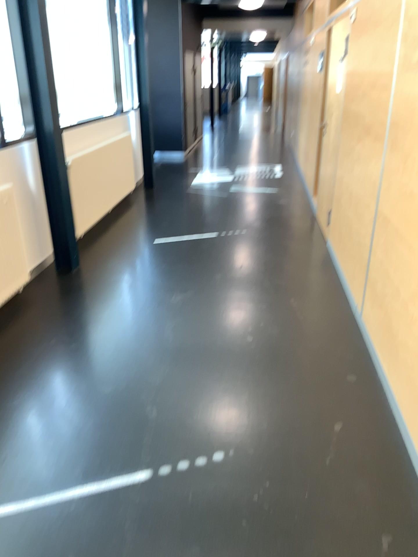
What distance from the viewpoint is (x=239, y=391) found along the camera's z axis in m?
2.47

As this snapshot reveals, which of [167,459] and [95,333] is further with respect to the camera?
[95,333]

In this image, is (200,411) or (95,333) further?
(95,333)

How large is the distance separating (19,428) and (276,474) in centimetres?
122

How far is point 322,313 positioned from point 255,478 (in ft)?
5.26

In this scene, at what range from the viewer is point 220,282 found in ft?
12.4

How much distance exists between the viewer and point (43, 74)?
3.50m

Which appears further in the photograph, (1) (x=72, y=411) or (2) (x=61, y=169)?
(2) (x=61, y=169)

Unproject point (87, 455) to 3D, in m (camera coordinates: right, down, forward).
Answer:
(-0.54, 0.81, 2.06)

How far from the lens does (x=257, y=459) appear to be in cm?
203

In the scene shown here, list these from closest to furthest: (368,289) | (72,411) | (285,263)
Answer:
(72,411)
(368,289)
(285,263)

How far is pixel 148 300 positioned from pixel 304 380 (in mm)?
1399

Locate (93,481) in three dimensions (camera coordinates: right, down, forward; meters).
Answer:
(-0.48, 0.87, 1.93)

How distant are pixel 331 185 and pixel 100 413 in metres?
3.05

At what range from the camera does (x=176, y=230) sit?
499 cm

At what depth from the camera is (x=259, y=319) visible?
3.20 m

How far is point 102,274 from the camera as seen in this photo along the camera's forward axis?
3957 millimetres

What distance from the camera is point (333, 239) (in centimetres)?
416

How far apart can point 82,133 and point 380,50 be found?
3109 millimetres

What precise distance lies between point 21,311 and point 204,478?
6.66ft

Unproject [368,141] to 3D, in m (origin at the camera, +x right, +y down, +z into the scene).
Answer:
(1.02, -0.83, 2.95)

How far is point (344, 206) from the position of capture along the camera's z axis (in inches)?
147

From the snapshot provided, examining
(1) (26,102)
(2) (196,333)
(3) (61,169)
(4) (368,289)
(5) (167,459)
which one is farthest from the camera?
(3) (61,169)
